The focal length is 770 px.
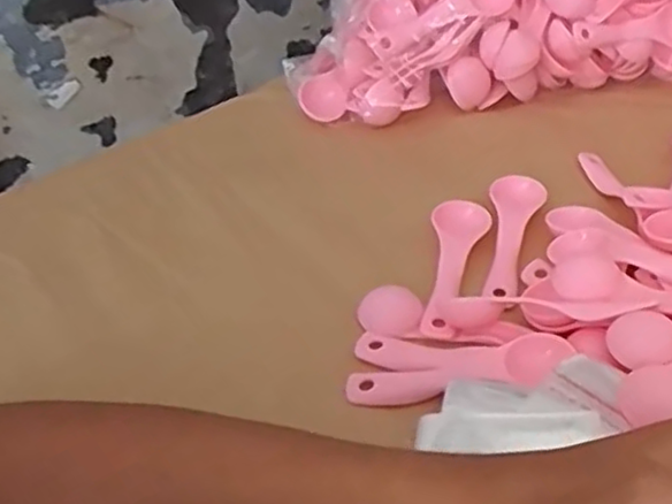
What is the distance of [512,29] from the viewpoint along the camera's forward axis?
21.86 inches

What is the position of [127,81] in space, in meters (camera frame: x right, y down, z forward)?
(-0.276, -0.231, 1.100)

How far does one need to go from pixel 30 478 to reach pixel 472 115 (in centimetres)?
39.4

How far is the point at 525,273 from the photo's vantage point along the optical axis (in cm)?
43.2

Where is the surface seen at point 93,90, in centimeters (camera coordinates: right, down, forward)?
(-31.5, -21.5, 108.7)

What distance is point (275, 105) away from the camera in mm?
585

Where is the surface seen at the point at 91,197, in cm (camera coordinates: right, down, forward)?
(-15.3, -3.5, 52.1)

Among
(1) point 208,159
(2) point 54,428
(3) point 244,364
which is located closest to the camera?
(2) point 54,428

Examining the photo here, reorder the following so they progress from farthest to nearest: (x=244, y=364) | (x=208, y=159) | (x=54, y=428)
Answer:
(x=208, y=159), (x=244, y=364), (x=54, y=428)

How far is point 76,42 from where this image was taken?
3.425ft

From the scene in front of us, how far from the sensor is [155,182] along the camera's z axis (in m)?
0.538

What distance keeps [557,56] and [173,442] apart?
40.8 cm

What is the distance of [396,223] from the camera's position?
1.777 feet

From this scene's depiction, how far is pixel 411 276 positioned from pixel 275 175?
11.9 centimetres

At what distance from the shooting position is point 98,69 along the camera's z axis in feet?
3.528

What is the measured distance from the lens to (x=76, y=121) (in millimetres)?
1110

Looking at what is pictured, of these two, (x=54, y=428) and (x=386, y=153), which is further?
(x=386, y=153)

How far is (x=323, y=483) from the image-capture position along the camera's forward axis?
0.271 m

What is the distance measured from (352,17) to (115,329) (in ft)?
0.897

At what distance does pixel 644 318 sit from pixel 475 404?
9.4cm

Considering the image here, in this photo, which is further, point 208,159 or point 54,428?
point 208,159

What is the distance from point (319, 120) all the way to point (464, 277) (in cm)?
20.5

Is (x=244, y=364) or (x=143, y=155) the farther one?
(x=143, y=155)
